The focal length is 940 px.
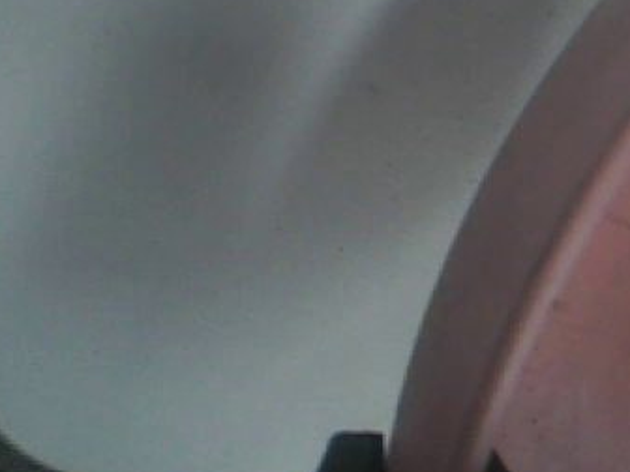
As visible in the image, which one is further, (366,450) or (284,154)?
(284,154)

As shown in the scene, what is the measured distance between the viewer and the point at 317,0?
0.192m

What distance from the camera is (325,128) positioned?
0.656ft

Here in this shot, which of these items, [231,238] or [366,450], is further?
[231,238]

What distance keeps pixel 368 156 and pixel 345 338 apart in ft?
0.139

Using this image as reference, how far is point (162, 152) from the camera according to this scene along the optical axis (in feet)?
0.617

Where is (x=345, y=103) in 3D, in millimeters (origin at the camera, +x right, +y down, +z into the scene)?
(7, -28, 200)

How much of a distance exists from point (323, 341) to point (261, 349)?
15 mm

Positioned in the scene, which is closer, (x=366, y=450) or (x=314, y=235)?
(x=366, y=450)

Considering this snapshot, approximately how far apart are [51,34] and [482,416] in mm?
121

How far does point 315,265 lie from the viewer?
0.680 ft

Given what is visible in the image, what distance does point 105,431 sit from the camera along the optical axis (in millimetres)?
198

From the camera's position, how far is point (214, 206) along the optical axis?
0.195 metres

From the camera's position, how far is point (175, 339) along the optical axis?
19.9 cm

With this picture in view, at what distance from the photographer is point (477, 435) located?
3.41 inches

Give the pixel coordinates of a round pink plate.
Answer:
[629,405]

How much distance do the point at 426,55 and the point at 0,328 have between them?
0.339 ft

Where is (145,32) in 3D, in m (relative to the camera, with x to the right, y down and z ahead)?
(-0.032, -0.038, 0.181)
